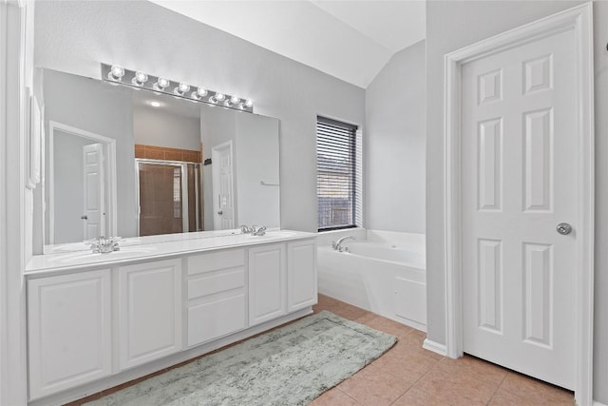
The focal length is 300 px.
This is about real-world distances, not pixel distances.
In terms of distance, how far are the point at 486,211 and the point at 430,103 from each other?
0.84 metres

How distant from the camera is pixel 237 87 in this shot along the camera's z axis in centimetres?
284

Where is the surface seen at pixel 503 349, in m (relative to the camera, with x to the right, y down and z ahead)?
(1.24, 0.91, 1.86)

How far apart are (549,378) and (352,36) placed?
11.2ft

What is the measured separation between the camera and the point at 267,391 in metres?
1.67

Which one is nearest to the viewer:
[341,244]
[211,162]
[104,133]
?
[104,133]

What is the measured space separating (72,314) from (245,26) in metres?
2.60

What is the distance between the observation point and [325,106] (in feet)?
12.0

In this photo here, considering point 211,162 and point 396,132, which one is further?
point 396,132

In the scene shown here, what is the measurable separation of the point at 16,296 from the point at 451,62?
2.70 metres

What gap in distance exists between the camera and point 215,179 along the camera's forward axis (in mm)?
2660

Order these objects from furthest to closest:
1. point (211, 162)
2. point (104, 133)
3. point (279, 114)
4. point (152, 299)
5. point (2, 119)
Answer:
1. point (279, 114)
2. point (211, 162)
3. point (104, 133)
4. point (152, 299)
5. point (2, 119)

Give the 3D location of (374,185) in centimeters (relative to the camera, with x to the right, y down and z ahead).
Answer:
(96, -23, 405)

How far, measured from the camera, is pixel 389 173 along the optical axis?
3854 mm

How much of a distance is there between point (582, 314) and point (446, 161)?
1.08 metres

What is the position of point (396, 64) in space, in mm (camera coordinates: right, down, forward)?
(1154, -1727, 3715)

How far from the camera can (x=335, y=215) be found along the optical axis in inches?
154

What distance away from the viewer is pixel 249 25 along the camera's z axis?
276cm

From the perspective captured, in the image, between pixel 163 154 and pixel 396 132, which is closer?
pixel 163 154

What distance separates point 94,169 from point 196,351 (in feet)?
4.71

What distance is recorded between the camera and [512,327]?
1815 mm

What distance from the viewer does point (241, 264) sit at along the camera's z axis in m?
2.24

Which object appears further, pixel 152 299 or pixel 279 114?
pixel 279 114
